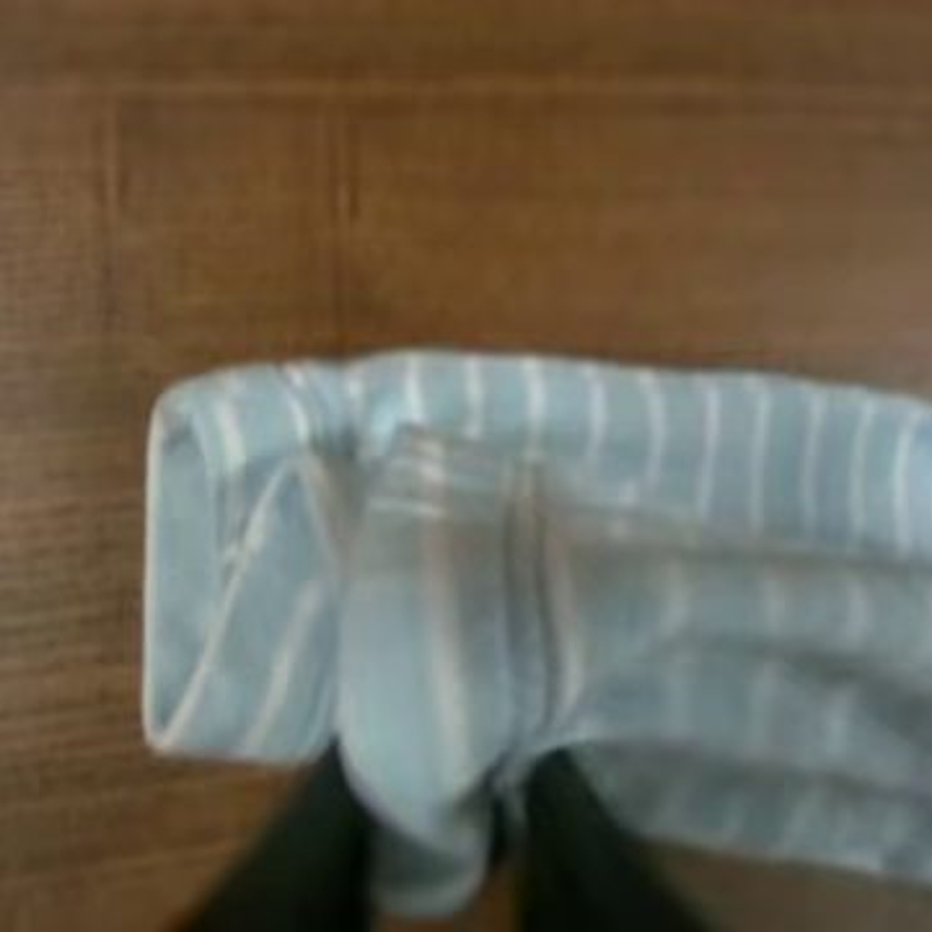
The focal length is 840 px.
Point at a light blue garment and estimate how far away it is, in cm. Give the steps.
Pixel: (876, 622)
Opposite edges: (711, 846), (720, 375)
Apparent size = √((720 − 711)² + (846 − 375)²) = 471 px
Physical size ≈ 7.9 cm
Distance = focal length × physical size / apparent size = 840 × 7.9 / 471 = 14.1 cm
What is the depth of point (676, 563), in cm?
13.1
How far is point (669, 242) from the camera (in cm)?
15.2
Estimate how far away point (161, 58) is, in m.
0.134
